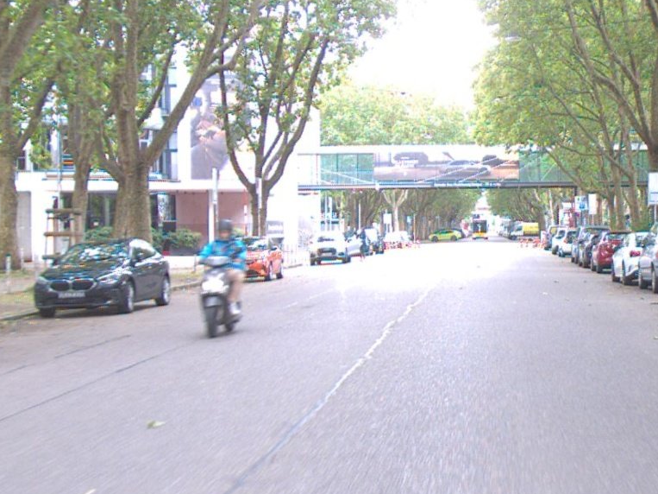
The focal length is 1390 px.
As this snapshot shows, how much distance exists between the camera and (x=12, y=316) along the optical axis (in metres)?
27.6

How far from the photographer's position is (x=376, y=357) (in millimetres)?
15983

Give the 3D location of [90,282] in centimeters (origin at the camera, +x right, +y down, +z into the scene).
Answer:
(-453, 64, 2772)

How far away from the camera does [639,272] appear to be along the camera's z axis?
37790 millimetres

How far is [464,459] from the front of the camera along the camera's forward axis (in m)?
9.10

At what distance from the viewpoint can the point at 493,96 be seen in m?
76.6

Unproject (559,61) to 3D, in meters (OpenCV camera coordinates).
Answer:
(12.49, -9.62, 74.92)

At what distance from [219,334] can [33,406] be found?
25.9 feet

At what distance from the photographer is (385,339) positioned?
1868cm

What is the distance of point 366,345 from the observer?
18.0 m

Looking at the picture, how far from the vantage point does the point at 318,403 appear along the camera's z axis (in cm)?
1201

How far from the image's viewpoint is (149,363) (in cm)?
1677

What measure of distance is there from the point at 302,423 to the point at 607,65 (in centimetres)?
6315

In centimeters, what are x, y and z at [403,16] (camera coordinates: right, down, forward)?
(341, -1010, 6432)
